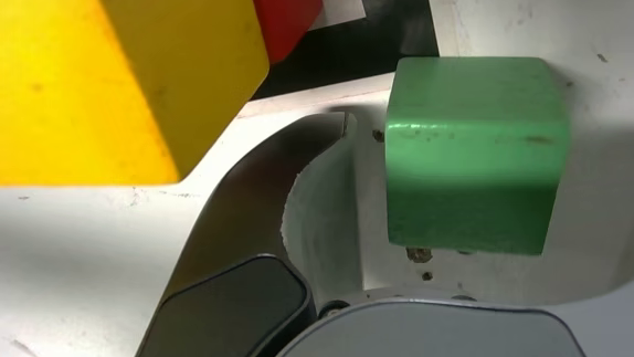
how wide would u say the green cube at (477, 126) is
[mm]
approx. 40 millimetres

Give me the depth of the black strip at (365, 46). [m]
approx. 0.130 metres

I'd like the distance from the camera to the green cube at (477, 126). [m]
approx. 0.095 metres

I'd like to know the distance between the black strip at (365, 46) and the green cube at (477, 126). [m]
approx. 0.050 metres

